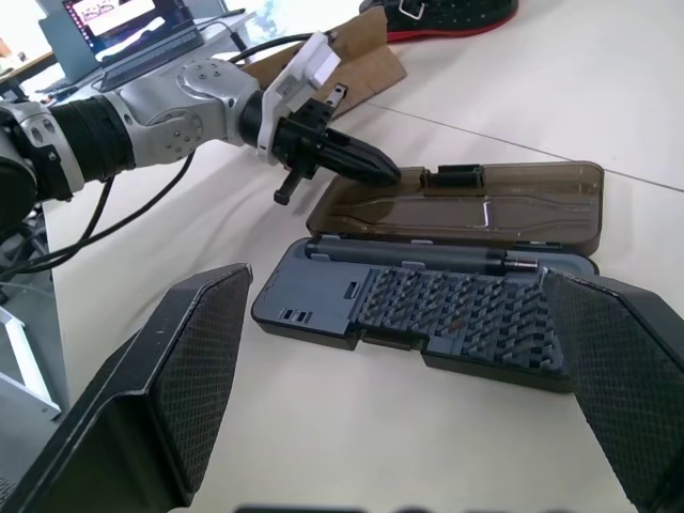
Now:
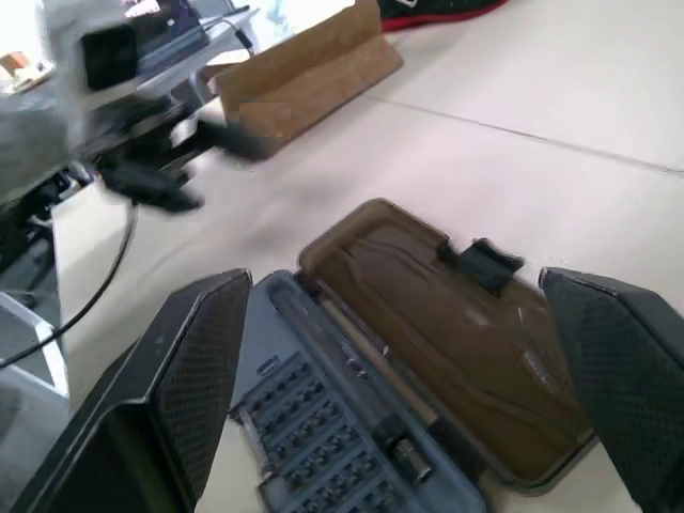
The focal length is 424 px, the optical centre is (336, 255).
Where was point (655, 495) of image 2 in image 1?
on the gripper
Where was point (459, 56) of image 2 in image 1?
[462, 70]
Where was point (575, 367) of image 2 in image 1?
on the gripper
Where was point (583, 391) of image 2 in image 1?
on the gripper
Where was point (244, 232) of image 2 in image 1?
[251, 230]
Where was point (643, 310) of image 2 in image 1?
on the gripper
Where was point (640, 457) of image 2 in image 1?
on the gripper
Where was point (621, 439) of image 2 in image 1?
on the gripper
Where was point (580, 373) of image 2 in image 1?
on the gripper
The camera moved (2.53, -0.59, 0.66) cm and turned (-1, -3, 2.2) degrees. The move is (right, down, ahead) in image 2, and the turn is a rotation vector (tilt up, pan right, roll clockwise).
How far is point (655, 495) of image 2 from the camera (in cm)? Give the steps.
In image 1: it moves with the camera, so can't triangulate
Depth ≈ 6.4 cm
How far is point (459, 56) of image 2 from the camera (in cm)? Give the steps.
In image 1: (462, 70)
Lens distortion: small
Corrected for the turn = (462, 70) rotated by (1, 3, -2.2) degrees = (480, 53)
Disparity in x = 480 − 459 = 21 px
Pixels from centre = 480 − 336 = 144 px
Depth = (focal length × move right − pixels from centre × move ahead) ÷ disparity = (424 × 2.53 − 144 × 0.66) ÷ 21 = (1072.72 − 95.04) ÷ 21 = 977.68 ÷ 21 = 46.6 cm
